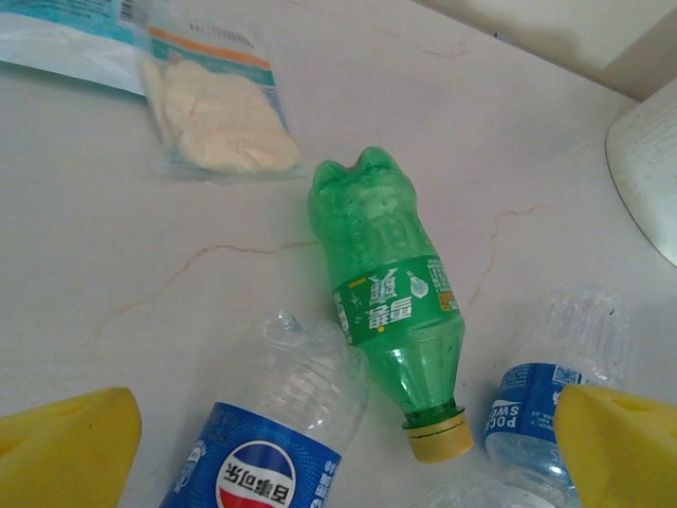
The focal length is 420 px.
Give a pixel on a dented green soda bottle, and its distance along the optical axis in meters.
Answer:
(387, 308), 0.193 meters

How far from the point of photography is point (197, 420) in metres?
0.187

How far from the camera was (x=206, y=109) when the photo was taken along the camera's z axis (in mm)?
238

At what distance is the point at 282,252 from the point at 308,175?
59 millimetres

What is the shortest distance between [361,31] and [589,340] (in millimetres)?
295

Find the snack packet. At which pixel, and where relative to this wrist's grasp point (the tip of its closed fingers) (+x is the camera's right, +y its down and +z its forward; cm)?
(222, 115), offset (-6.9, -11.5, 14.8)

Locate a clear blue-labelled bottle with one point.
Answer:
[542,402]

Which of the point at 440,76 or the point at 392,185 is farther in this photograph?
the point at 440,76

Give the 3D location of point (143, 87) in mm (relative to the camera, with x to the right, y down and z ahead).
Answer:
(-109, -92, 229)

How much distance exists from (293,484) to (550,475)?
0.145 metres

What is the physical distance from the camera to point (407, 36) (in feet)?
1.253

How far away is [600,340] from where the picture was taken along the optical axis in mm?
245

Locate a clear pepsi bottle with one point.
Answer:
(277, 451)

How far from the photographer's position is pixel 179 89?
236 mm

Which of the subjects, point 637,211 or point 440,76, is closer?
point 440,76

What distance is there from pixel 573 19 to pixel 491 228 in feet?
1.139

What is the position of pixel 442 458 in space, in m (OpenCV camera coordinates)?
(0.048, 0.096, 0.193)

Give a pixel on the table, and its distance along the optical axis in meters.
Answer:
[476, 105], 0.388 meters

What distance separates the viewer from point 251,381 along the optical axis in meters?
0.158

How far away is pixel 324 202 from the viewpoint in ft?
0.726

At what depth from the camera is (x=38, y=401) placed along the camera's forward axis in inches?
6.50

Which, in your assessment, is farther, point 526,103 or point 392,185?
point 526,103
